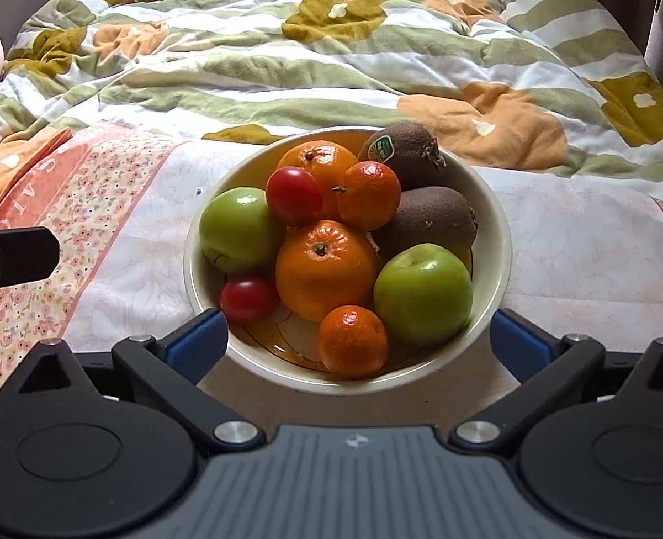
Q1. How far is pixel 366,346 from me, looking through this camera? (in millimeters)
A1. 195 mm

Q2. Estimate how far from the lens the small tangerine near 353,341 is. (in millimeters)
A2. 195 mm

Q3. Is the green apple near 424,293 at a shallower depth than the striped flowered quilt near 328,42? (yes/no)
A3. yes

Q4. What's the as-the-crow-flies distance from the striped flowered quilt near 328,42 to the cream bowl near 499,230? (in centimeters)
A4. 69.1 cm

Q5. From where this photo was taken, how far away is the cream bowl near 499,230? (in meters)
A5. 0.232 m

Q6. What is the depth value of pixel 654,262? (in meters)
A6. 0.238 m

